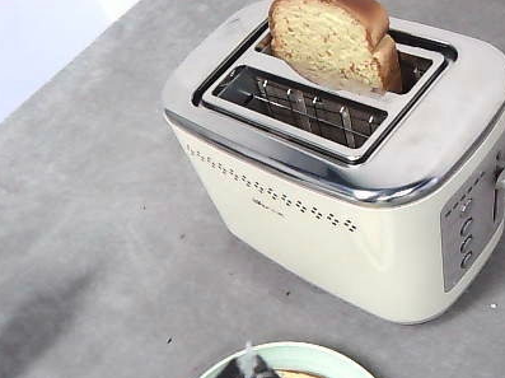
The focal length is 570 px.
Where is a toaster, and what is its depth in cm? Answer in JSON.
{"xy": [372, 194], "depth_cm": 34.8}
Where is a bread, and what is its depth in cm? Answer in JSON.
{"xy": [330, 27], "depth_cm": 41.3}
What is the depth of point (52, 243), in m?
0.677
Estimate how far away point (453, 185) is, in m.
0.356
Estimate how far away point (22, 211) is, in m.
0.726
